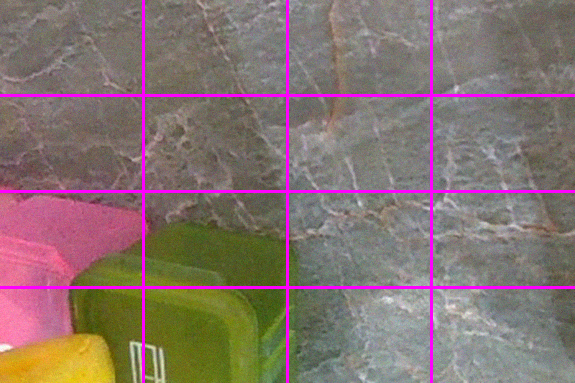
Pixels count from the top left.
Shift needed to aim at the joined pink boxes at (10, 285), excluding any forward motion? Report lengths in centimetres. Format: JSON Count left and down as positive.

{"left_cm": 5, "down_cm": -1}

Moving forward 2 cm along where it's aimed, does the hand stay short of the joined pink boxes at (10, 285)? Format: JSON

{"result": false}

